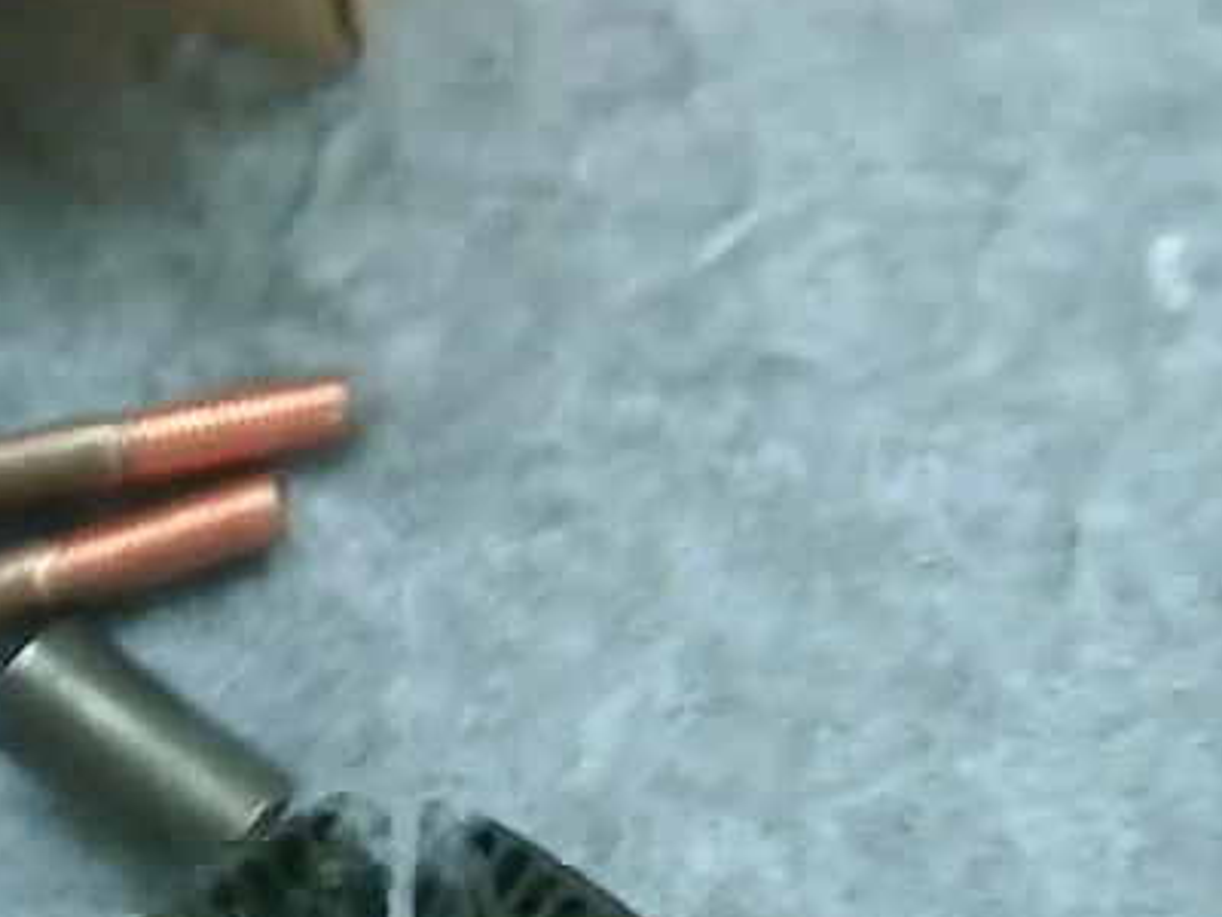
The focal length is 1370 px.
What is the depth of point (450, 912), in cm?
11.0
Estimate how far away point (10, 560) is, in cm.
16.7
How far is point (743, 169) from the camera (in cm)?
17.3
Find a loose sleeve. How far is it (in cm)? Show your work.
Pixel: (129, 747)
Edges: (86, 814), (175, 694)
Size in pixels = √((175 − 86)² + (814 − 694)²) = 149 px
Real size ≈ 1.8 cm
Distance = focal length × real size ÷ size in pixels = 1370 × 1.8 ÷ 149 = 16.6 cm
